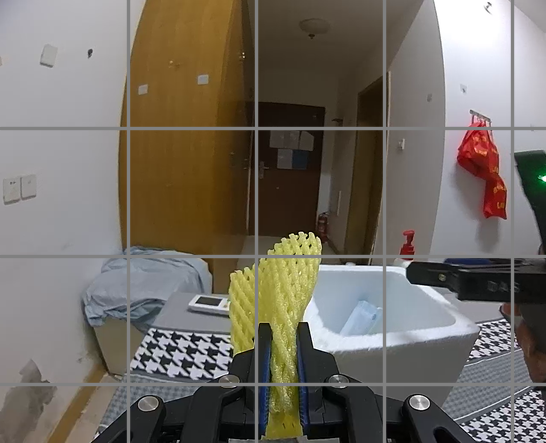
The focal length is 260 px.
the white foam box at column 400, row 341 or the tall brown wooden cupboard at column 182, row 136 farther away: The tall brown wooden cupboard.
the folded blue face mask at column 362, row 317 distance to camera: 30.2 centimetres.
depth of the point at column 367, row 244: 255.4 centimetres.
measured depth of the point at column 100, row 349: 106.8 centimetres.
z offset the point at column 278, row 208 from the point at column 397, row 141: 214.3 centimetres.
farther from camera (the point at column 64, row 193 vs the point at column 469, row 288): The point at column 64, row 193.
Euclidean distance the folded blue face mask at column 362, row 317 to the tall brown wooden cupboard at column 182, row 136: 132.2 centimetres.
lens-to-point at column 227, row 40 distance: 124.7 centimetres.
